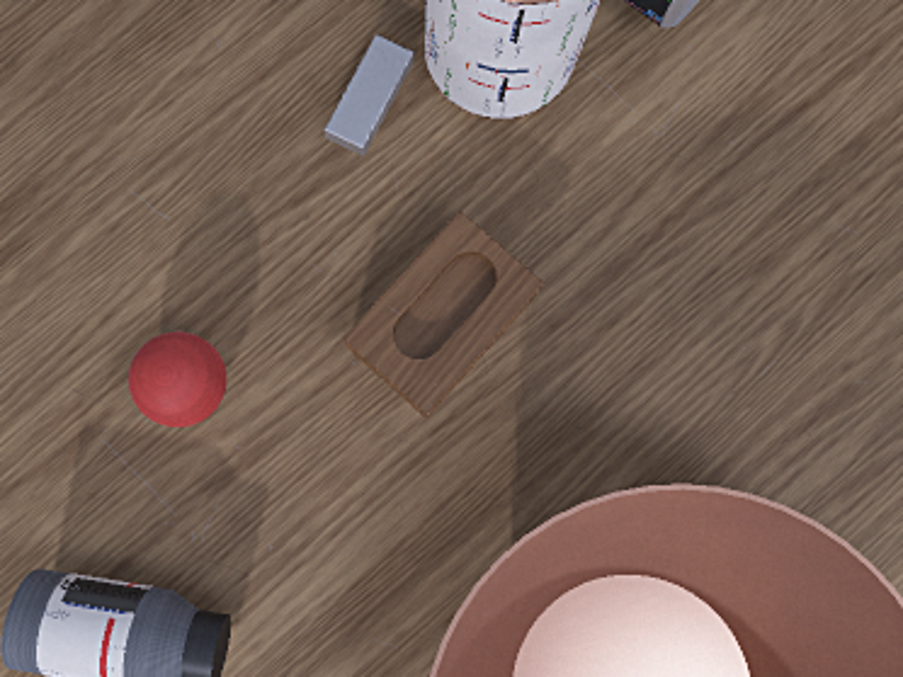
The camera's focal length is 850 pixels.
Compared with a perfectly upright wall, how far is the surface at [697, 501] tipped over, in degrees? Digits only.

23

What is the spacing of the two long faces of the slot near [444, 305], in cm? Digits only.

2.3

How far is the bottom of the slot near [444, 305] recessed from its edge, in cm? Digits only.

0.9

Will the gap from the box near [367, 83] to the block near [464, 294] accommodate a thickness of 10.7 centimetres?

no

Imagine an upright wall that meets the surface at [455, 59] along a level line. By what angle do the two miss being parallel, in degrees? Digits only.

0

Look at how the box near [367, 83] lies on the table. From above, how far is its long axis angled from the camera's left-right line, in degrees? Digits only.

63

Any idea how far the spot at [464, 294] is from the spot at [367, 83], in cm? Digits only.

11.4

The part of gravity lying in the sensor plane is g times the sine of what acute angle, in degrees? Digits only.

9

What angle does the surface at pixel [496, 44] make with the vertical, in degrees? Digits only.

0

